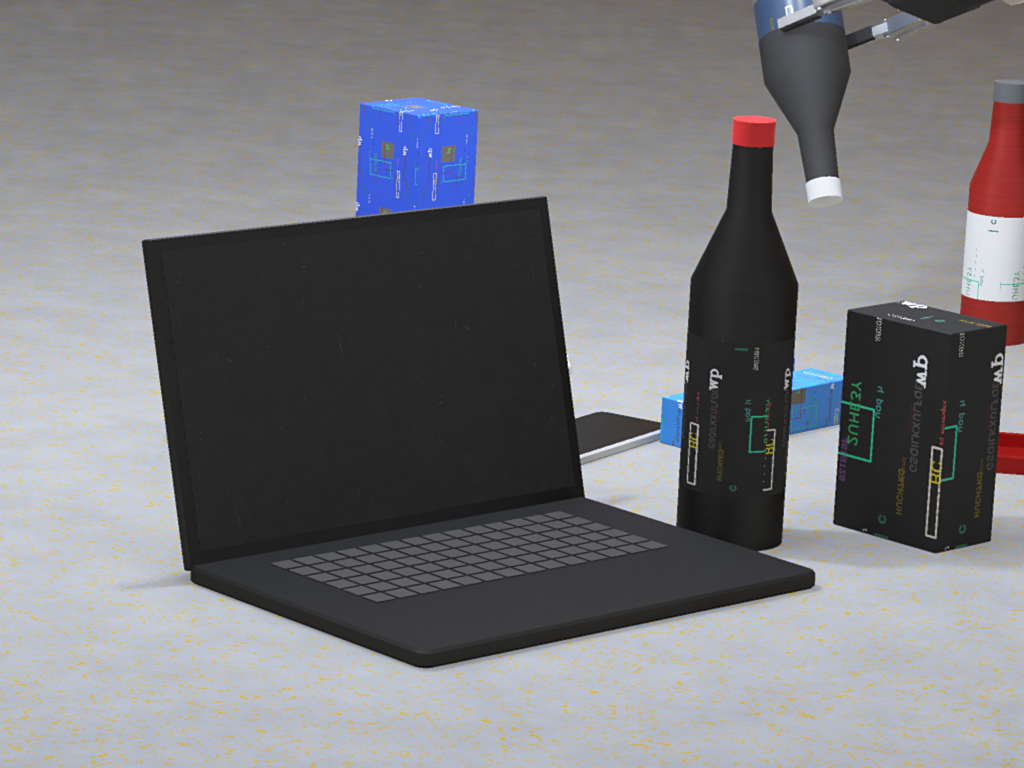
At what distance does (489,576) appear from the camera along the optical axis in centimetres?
269.7

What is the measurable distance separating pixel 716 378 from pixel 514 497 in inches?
6.94

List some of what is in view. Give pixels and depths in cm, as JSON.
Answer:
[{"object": "box", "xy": [919, 425], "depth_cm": 285.7}, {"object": "laptop", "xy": [405, 440], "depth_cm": 281.8}]

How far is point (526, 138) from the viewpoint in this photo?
4.57m

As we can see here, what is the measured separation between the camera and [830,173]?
3.47m

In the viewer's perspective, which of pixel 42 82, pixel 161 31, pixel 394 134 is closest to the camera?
pixel 394 134

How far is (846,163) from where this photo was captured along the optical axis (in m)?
4.51

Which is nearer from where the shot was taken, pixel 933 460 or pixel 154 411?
pixel 933 460

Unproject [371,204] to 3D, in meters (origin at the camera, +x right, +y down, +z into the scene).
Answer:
(-0.120, -0.153, 3.456)

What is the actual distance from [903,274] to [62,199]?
2.784 ft

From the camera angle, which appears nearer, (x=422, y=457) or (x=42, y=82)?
(x=422, y=457)

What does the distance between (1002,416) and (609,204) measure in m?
0.95

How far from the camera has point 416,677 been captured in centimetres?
250.7

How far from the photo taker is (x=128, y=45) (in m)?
5.14

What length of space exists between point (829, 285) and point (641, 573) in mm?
1127

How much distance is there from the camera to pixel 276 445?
274.2cm

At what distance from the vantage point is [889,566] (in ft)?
9.26

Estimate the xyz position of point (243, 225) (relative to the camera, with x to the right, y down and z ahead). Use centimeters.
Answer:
(-26.3, -15.5, 396.7)
